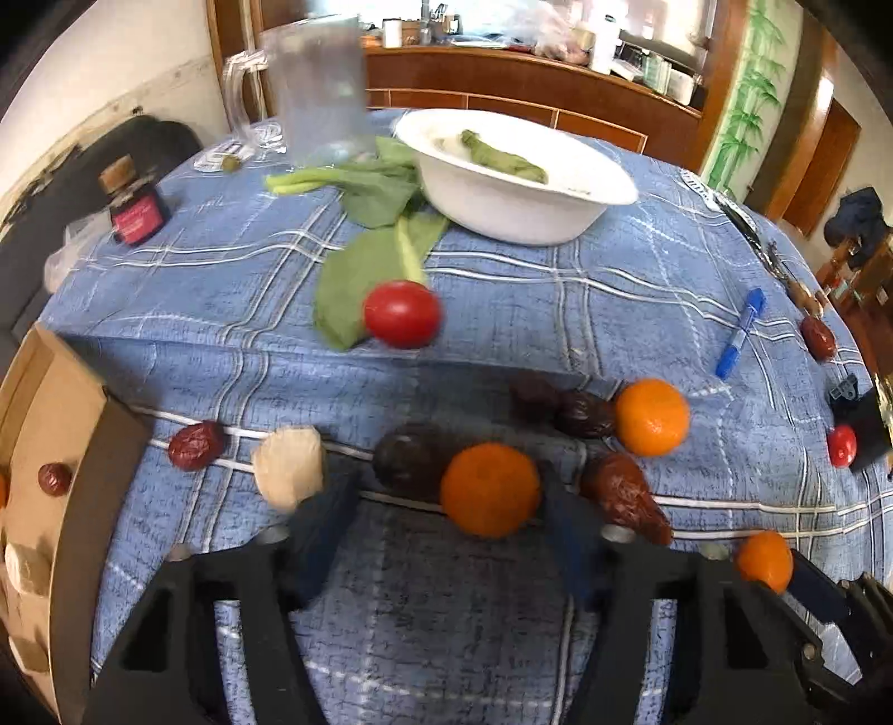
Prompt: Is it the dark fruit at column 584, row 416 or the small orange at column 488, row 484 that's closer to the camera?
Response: The small orange

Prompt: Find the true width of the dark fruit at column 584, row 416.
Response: 0.7 inches

